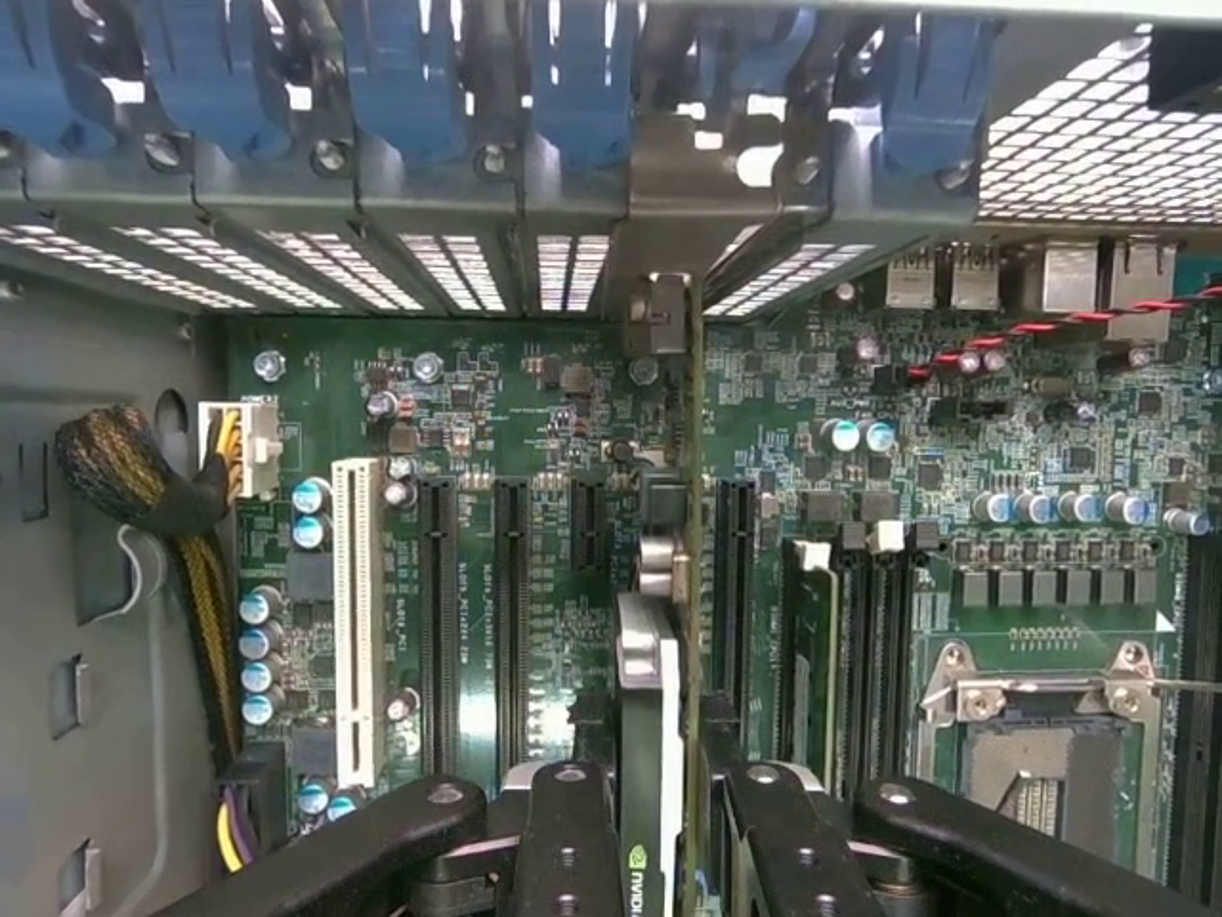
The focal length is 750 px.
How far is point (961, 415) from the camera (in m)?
0.208
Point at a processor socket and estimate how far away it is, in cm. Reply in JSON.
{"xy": [1043, 736], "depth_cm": 22.1}
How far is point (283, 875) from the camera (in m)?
0.079
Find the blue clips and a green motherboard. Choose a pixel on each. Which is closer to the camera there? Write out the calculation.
Blue clips: pixel (573, 79), depth ≈ 8.3 cm
Green motherboard: pixel (518, 409), depth ≈ 20.7 cm
Compare the depths: 8.3 < 20.7
Closer to the camera: blue clips
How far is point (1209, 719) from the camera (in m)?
0.224
